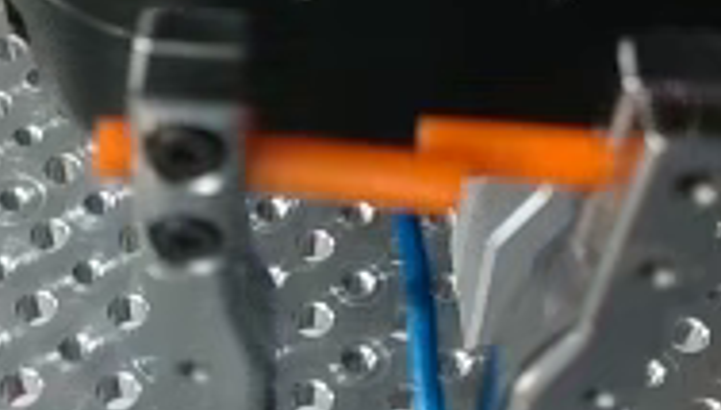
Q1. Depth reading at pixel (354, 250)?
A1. 26.3 centimetres

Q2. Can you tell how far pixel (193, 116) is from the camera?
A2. 5.5 centimetres

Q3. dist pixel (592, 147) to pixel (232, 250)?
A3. 2.0 centimetres

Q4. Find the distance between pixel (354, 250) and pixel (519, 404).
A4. 18.8 centimetres

